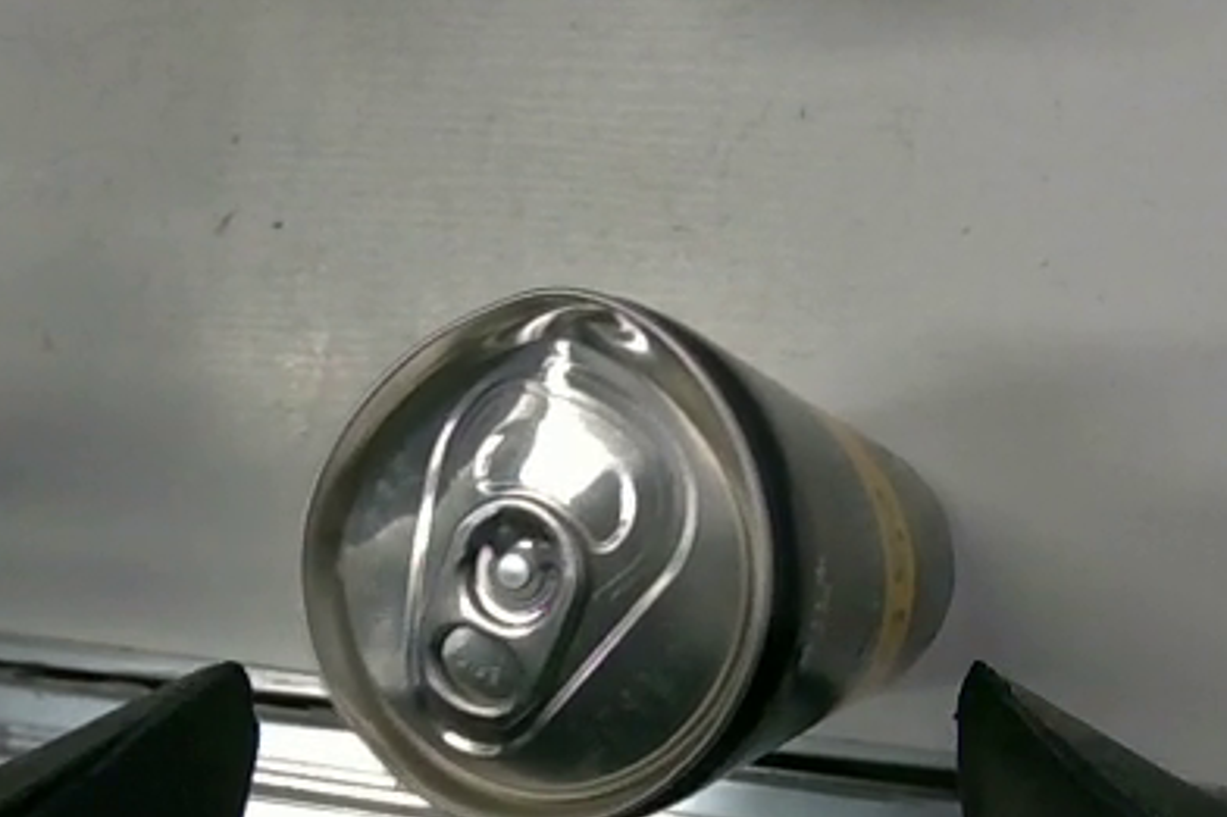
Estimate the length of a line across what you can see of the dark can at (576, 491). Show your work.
Real size ≈ 5.1 cm
Opposite edges: (481, 314), (725, 769)
Apparent size = √((725 − 481)² + (769 − 314)²) = 516 px
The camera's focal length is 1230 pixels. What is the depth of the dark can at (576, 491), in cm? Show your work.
Depth = focal length × real size ÷ apparent size = 1230 × 5.1 ÷ 516 = 12.2 cm
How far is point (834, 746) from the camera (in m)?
0.264
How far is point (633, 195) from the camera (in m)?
0.282
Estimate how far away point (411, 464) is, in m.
0.127
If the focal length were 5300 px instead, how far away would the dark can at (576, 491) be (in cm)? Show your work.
Depth = focal length × real size ÷ apparent size = 5300 × 5.1 ÷ 516 = 52.4 cm
